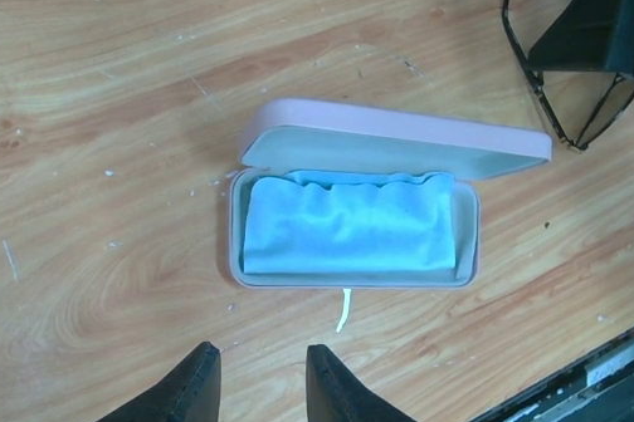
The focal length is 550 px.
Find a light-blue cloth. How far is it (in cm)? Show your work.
Position in the image: (341, 229)
Edges: (349, 183), (349, 273)
Span in pixels = 273 - 183 = 90 px
Actual span ≈ 5.4 cm
Distance from the camera = focal length · actual span / span in pixels = 550 · 5.4 / 90 = 33.0 cm
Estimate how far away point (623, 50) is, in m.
0.284
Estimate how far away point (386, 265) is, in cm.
34.2
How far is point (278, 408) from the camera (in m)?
0.332
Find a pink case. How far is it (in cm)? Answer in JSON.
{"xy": [303, 135], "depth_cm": 25.2}
